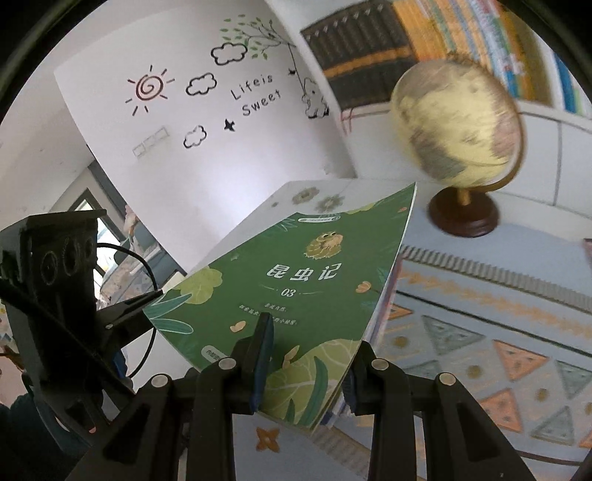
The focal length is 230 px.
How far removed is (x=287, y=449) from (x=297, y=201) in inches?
22.58

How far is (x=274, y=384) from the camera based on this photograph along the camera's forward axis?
99 millimetres

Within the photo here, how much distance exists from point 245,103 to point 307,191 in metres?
1.217

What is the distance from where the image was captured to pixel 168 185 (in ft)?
3.830

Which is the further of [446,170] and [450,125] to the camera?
[446,170]

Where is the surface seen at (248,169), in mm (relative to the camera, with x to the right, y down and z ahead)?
(-357, -650, 1489)

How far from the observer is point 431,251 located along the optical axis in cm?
30.0

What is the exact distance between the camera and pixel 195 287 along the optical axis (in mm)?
180

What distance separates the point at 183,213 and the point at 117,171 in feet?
1.720

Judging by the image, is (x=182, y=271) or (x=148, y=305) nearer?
(x=148, y=305)

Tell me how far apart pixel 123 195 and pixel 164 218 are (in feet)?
1.044

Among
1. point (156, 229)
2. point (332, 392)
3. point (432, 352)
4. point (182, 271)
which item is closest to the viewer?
point (332, 392)

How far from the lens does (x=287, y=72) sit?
4.678ft

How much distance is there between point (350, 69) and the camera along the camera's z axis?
1.109 ft

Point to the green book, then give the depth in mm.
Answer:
(296, 292), 153 mm

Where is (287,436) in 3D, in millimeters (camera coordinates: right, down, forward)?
(-14, 201, 206)

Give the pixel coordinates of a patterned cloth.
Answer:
[500,333]

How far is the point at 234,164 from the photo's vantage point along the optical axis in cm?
141.0

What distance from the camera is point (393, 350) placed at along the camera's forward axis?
0.760 ft
